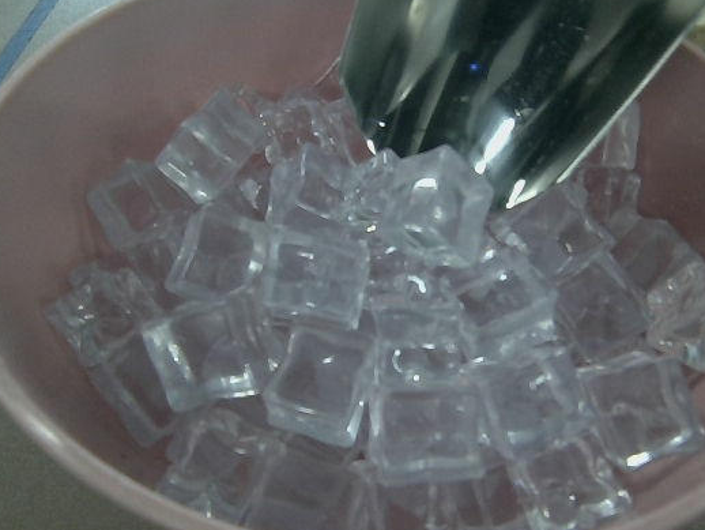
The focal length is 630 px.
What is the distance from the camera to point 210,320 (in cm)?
16.3

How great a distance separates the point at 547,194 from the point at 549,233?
0.01 m

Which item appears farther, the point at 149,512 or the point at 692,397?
the point at 692,397

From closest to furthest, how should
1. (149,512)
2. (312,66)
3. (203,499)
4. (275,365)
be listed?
(149,512), (203,499), (275,365), (312,66)

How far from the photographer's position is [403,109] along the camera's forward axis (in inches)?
7.82

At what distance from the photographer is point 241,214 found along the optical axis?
0.19 metres

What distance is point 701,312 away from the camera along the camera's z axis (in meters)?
0.17

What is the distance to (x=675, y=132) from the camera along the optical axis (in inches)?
7.61

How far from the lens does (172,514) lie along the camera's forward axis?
9.6cm

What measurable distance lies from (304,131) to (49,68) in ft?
0.25

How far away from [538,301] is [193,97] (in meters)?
0.13

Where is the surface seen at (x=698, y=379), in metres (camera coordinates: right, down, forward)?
(0.088, 0.029, 0.156)

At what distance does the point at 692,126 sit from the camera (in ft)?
0.62

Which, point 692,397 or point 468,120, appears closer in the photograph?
point 692,397

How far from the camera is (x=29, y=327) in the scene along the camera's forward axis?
0.486 ft

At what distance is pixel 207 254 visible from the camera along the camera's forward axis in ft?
0.58

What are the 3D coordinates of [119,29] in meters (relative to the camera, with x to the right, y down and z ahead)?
(-0.071, -0.072, 0.199)

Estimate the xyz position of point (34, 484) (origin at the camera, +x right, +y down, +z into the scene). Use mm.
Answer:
(-97, 67, 197)

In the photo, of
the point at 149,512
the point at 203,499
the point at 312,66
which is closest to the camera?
the point at 149,512

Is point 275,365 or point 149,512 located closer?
point 149,512

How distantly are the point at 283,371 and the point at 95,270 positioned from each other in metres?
0.06

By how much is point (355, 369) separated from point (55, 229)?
91 millimetres

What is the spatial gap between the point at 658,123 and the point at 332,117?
0.10 m
